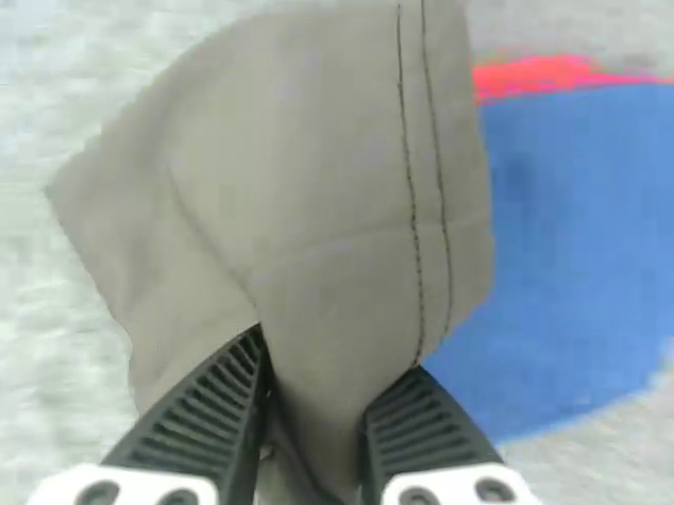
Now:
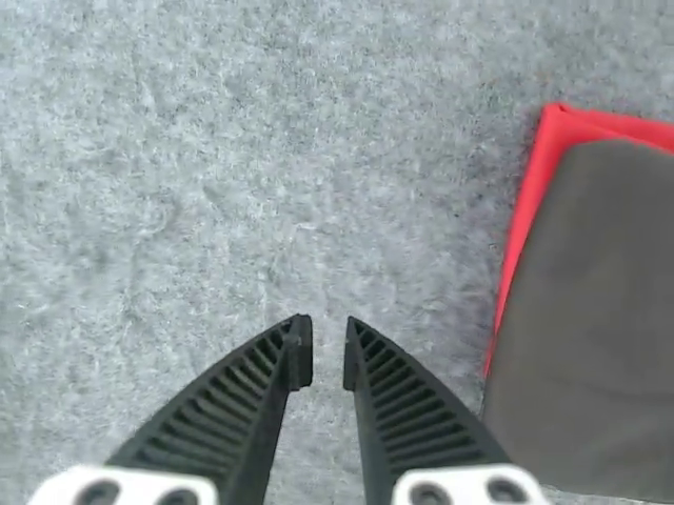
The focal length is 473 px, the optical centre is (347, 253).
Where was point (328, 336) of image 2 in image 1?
hidden
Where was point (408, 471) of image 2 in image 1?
on the gripper
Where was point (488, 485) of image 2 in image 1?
on the gripper
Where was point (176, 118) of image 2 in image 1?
out of view
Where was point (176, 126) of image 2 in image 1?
out of view
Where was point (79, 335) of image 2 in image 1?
out of view
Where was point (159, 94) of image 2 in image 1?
out of view
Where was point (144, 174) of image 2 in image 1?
out of view
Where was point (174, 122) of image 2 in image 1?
out of view
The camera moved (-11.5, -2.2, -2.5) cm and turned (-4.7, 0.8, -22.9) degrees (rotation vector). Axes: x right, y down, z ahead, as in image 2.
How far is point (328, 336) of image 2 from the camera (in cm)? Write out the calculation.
Same point in image 1: hidden, so can't triangulate
Depth ≈ 25.3 cm
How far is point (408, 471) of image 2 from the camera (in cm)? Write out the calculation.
Same point in image 1: it moves with the camera, so can't triangulate
Depth ≈ 8.2 cm
